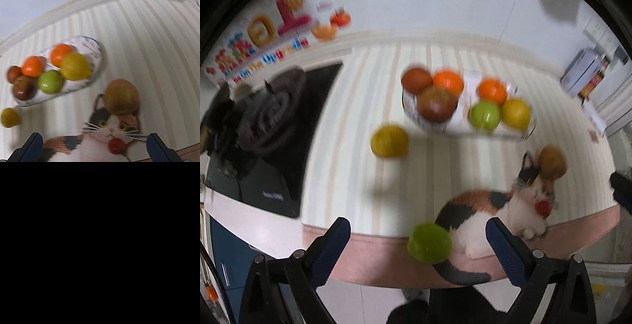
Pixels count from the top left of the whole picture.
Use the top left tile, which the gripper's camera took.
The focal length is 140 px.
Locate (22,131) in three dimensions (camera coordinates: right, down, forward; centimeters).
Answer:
(-21.3, 13.7, 32.3)

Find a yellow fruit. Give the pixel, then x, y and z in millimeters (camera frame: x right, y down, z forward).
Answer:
[10, 117], at (-240, 93, 307)

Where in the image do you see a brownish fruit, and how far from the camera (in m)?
(121, 97), 0.229 m

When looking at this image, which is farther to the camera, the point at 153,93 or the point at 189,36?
the point at 189,36

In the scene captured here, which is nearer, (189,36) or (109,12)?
(189,36)

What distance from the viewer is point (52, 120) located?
310 mm

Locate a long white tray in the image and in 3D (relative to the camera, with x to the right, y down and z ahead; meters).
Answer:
(97, 49), at (-0.005, -0.075, 0.324)

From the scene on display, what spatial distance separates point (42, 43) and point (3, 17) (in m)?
0.201

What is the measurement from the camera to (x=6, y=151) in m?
0.312

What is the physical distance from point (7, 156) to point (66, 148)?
0.722 feet

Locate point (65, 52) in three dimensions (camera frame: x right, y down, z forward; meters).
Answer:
(-0.081, -0.069, 0.319)

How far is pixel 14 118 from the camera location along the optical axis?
31.7 centimetres

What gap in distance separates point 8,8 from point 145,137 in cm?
56.4

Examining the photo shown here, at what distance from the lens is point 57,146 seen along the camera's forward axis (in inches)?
11.01

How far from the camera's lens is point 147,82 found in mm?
285

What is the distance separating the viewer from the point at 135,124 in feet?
0.841

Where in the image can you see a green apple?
(50, 81)

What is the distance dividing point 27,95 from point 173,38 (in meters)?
0.395

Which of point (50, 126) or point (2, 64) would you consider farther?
point (2, 64)

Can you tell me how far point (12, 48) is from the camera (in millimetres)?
508

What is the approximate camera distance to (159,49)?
30.9 cm
